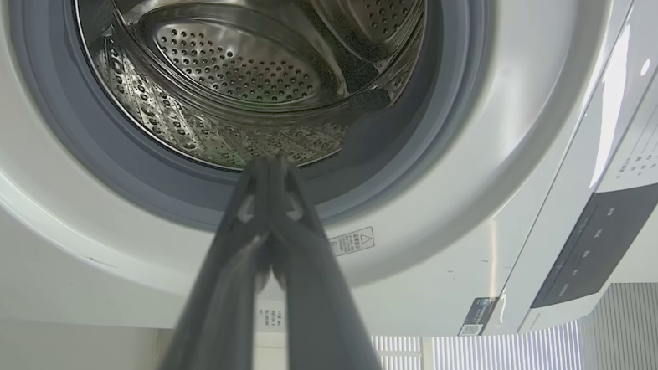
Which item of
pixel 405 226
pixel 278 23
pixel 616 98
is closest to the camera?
pixel 616 98

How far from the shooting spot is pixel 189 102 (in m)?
0.696

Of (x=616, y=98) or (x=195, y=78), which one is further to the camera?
(x=195, y=78)

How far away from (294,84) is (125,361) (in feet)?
3.530

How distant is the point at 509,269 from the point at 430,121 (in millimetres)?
183

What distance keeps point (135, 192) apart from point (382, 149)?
8.94 inches

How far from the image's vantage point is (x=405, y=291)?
1.424 feet

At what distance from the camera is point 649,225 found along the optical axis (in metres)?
0.431

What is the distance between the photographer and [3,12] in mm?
260

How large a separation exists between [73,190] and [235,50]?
0.405 meters

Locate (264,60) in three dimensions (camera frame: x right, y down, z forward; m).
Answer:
(-0.112, -0.216, 0.698)

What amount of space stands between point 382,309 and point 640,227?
0.257m

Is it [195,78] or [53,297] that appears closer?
[53,297]

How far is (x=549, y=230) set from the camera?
400mm

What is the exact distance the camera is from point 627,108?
329mm

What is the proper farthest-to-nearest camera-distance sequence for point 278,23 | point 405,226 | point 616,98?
point 278,23 > point 405,226 > point 616,98

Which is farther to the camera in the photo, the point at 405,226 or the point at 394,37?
the point at 394,37

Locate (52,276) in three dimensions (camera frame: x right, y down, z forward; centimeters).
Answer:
(-28.2, 9.5, 40.0)

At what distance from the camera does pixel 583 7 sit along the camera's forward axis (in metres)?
0.281

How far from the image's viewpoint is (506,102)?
330 millimetres

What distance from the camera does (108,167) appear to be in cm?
34.5

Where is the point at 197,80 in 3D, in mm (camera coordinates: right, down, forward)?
(-231, -182, 695)

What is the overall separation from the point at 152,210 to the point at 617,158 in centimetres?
39.9
